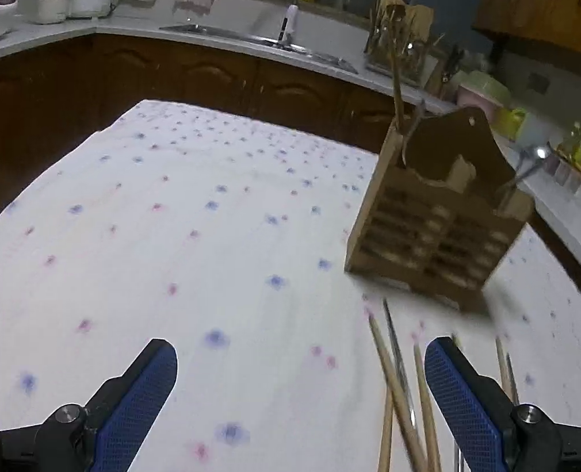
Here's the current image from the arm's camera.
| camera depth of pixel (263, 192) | 41.9 cm |
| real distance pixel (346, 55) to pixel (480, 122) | 155.7 cm |
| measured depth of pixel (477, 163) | 31.7 cm |
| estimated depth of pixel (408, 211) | 29.5 cm |
